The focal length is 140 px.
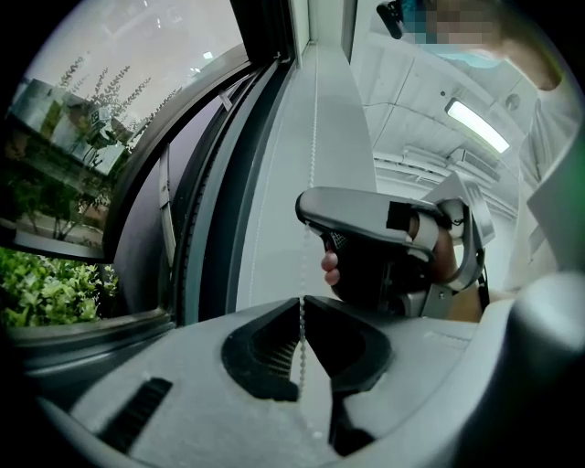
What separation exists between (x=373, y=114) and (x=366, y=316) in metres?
1.95

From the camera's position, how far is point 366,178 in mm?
230

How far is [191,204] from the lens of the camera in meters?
0.17

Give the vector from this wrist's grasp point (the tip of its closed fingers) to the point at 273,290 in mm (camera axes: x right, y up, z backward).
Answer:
(-42, -39, -101)

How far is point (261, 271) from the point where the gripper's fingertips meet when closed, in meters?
0.13

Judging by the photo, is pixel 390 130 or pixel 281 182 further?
pixel 390 130

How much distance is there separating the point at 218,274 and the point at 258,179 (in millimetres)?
184

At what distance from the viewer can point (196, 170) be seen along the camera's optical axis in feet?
0.73

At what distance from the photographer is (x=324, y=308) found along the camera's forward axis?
0.09 m

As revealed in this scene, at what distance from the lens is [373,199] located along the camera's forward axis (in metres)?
0.08

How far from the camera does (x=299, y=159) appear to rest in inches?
9.96

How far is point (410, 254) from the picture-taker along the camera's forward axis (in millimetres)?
80

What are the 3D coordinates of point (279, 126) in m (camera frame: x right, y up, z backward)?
(-0.037, 0.253, -0.279)

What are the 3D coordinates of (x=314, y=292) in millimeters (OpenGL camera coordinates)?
(31, -92, -203)

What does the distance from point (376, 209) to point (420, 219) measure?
3.4 cm

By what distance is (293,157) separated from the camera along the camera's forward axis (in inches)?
10.05

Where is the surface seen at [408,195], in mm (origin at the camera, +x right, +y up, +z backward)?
(1675, 557, -1664)

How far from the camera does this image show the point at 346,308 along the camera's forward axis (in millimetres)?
81

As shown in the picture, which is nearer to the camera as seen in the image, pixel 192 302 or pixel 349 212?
pixel 349 212

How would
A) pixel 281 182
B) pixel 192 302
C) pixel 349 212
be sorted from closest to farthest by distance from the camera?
pixel 349 212 < pixel 192 302 < pixel 281 182

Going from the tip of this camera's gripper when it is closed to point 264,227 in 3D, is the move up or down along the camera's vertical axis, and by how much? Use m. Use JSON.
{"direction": "up", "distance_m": 0.063}

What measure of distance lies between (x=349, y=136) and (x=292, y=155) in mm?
134

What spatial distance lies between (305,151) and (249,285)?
27.6 centimetres

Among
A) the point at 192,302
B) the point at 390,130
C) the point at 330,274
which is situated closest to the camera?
the point at 330,274

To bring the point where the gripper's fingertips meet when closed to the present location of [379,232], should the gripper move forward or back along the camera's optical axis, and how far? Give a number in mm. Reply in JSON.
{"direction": "back", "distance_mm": 33}

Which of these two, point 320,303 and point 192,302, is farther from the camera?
point 192,302

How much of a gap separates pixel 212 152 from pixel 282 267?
0.22m
